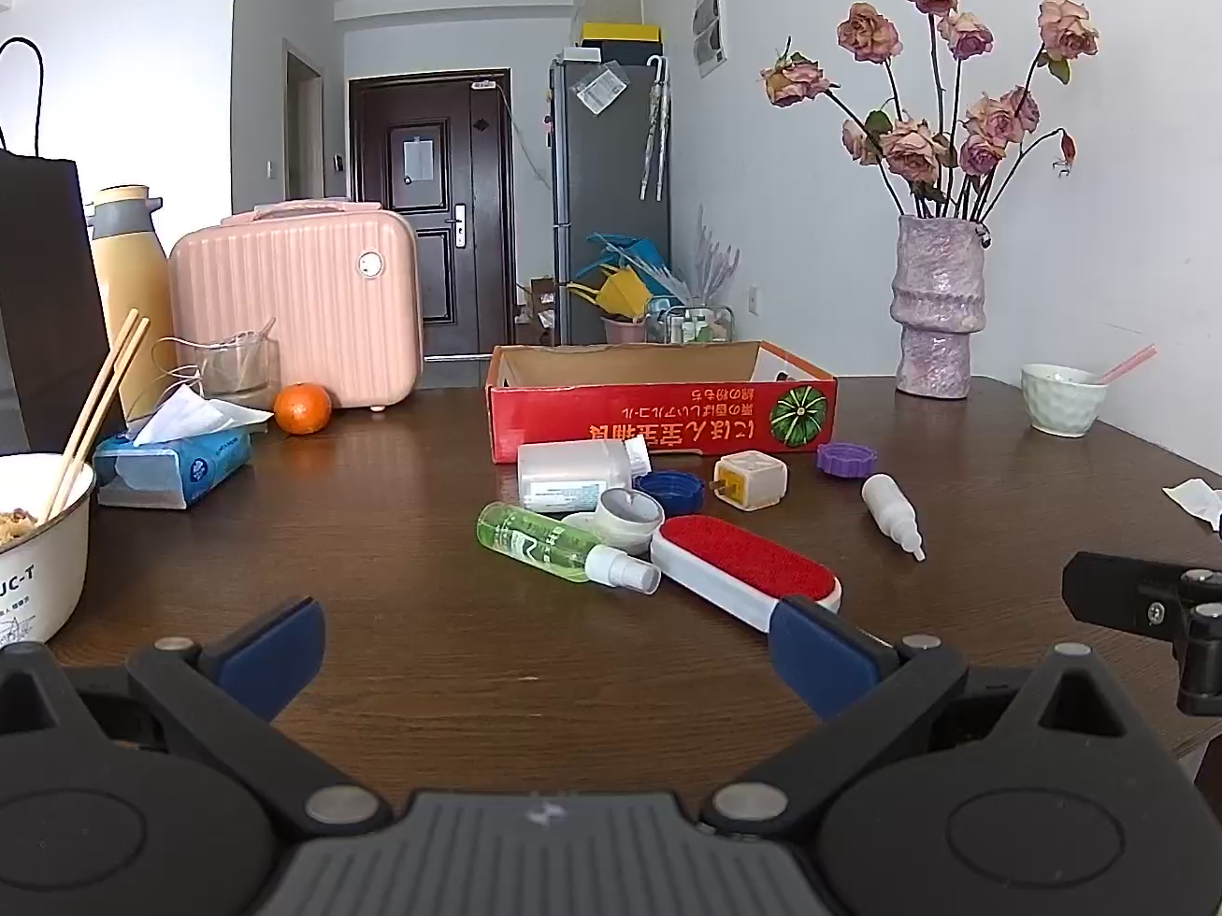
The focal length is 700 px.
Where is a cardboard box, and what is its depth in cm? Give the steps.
Location: (711, 399)
Endpoints: (487, 405), (835, 398)
Size in pixels = √((835 − 487)² + (405 − 398)²) = 348 px
True size ≈ 32.4 cm
Distance = focal length × true size / size in pixels = 700 × 32.4 / 348 = 65.2 cm
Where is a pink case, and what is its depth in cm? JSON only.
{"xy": [331, 268], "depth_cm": 75.7}
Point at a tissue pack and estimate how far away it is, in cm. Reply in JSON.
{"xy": [170, 475], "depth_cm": 52.0}
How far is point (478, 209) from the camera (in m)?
4.859
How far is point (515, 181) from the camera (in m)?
4.812
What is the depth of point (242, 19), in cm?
256.7
